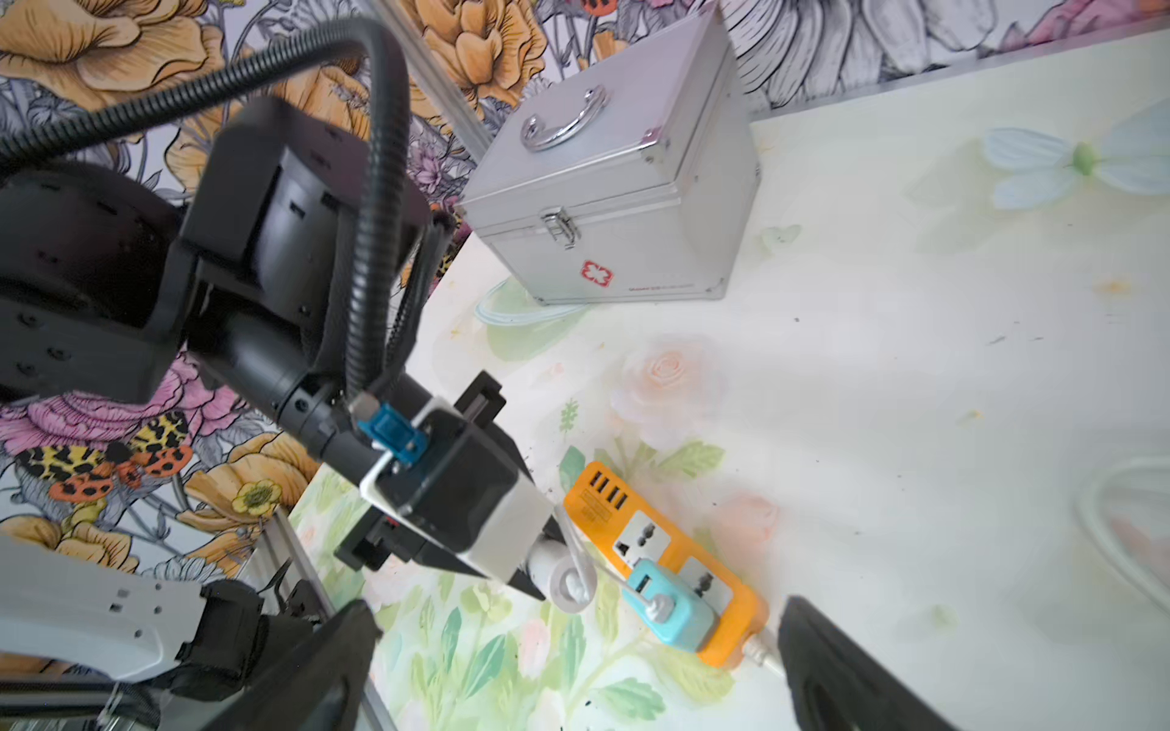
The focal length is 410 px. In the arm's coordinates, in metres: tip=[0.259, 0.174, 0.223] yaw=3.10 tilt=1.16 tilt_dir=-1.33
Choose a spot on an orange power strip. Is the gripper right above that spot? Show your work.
Orange power strip: at (627, 529)
Going straight down, the gripper lands at: (774, 666)
Offset right in the image ≈ -0.070 m
Offset up in the image ≈ 0.076 m
Image right, in the arm's axes = (cos(yaw), sin(yaw)) = (cos(3.10), sin(3.10)) = (-0.999, 0.042)
Image up, in the arm's axes = (-sin(yaw), cos(yaw)) = (-0.042, -0.999)
Move = offset right · image right + offset up · image up = -0.070 · (-0.999, 0.042) + 0.076 · (-0.042, -0.999) = (0.067, -0.079) m
Target = tip + move = (0.259, 0.174) + (0.067, -0.079) = (0.326, 0.095) m
Length of the move = √(0.067² + (-0.079)²) = 0.104 m
Lined up (within 0.02 m)? 0.104 ≥ 0.02, so no
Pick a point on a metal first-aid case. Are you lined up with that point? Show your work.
Metal first-aid case: at (615, 181)
Going straight down, the gripper lands at: (774, 666)
Offset right in the image ≈ -0.017 m
Offset up in the image ≈ 0.306 m
Image right, in the arm's axes = (cos(yaw), sin(yaw)) = (cos(3.10), sin(3.10)) = (-0.999, 0.042)
Image up, in the arm's axes = (-sin(yaw), cos(yaw)) = (-0.042, -0.999)
Move = offset right · image right + offset up · image up = -0.017 · (-0.999, 0.042) + 0.306 · (-0.042, -0.999) = (0.004, -0.306) m
Target = tip + move = (0.259, 0.174) + (0.004, -0.306) = (0.263, -0.132) m
Length of the move = √(0.004² + (-0.306)²) = 0.306 m
Lined up (within 0.02 m)? 0.306 ≥ 0.02, so no
